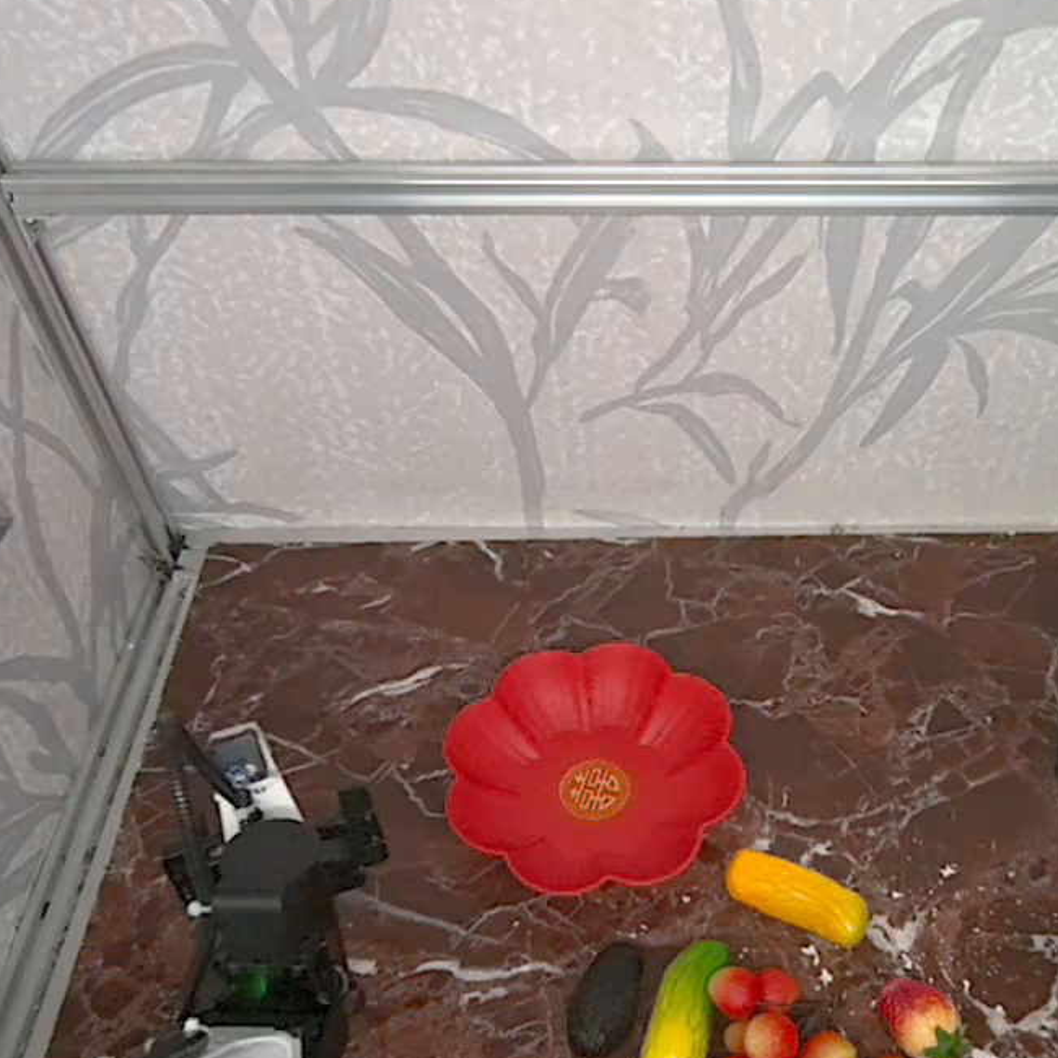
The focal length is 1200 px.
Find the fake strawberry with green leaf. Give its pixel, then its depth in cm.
(923, 1021), 86.7 cm
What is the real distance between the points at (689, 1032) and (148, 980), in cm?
42.9
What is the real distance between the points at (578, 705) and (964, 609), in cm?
39.7
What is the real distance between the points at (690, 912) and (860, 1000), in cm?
15.0
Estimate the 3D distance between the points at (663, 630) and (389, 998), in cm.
42.6
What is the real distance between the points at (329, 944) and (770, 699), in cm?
51.0
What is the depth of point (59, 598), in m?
1.098
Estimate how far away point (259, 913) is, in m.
0.669
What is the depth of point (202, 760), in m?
0.733
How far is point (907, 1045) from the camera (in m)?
0.870
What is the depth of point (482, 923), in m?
0.963
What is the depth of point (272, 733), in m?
1.084
